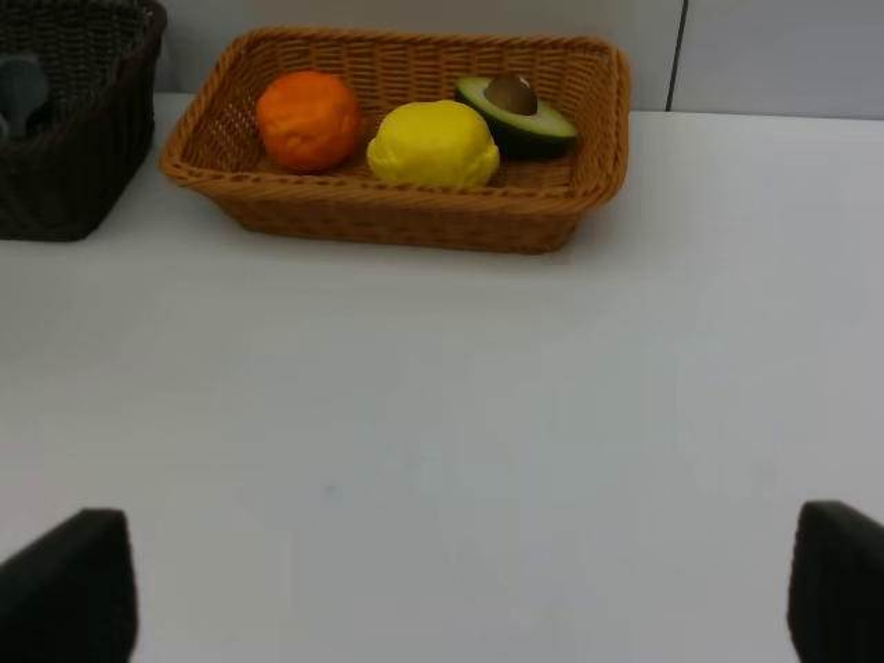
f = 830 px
Q: Is the tan basket at x=532, y=206 beyond where the jaws end up after a 20 centimetres advance along their pointing direction?
A: Yep
Q: how much to nudge the hand left or right for the tan basket at x=532, y=206
A: Close to 5.1 centimetres right.
Q: Sideways adjustment for the lemon at x=437, y=144?
A: My estimate is 0.5 centimetres left.
Q: Report the distance the lemon at x=437, y=144 lies ahead of the fingertips along the gripper's heading.
A: Still 43.8 centimetres.
